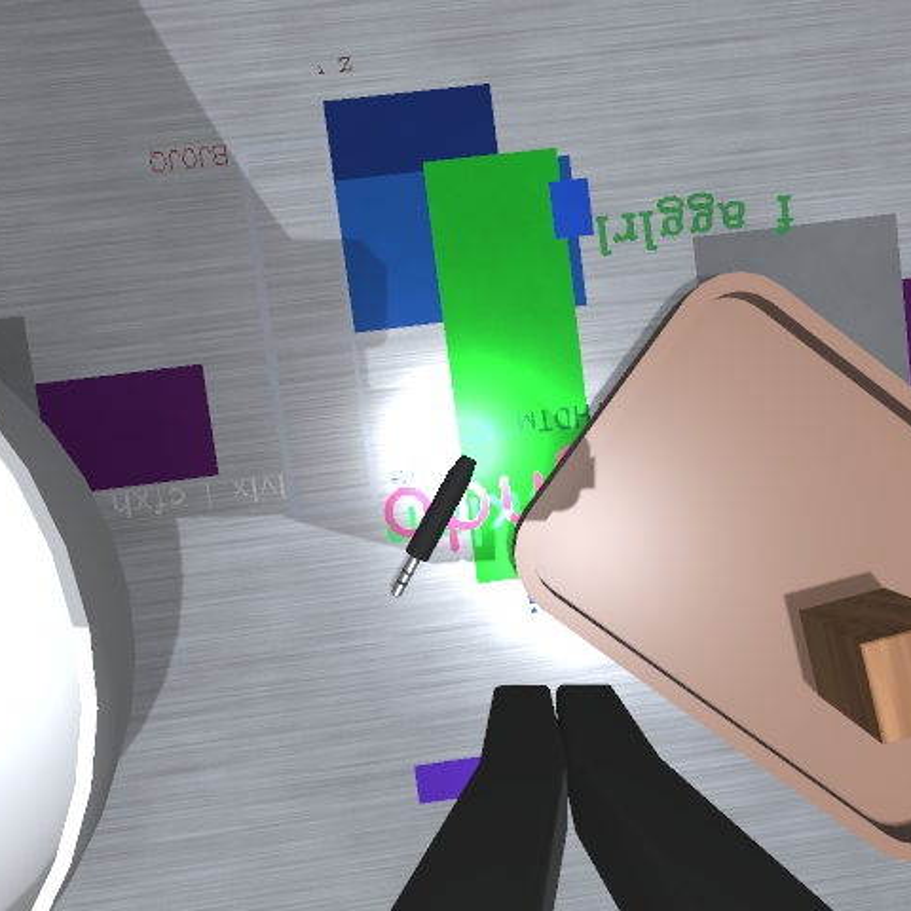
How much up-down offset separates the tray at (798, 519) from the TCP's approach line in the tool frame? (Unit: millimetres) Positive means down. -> -23
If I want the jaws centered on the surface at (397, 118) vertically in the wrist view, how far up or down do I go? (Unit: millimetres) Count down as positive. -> -145
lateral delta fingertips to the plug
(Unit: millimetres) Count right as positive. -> -28
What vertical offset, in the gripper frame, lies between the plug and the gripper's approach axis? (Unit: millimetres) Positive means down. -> -24
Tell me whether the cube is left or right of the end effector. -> right
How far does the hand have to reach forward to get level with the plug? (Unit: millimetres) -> 70
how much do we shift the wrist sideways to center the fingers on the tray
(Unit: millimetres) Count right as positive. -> +86
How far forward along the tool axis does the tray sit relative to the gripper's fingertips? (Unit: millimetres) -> 79
